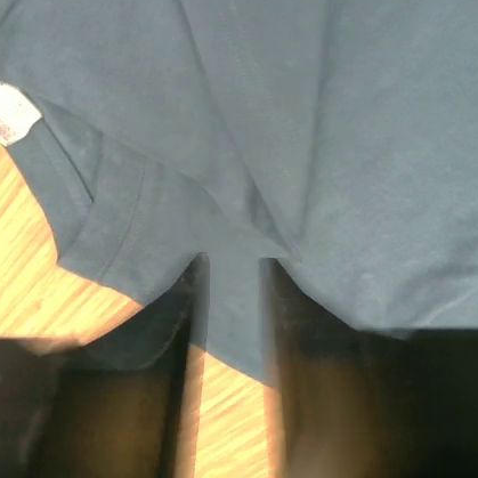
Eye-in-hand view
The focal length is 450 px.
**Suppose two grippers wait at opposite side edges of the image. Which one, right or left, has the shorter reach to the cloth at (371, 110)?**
right

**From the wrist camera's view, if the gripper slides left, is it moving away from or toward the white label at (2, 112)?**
toward

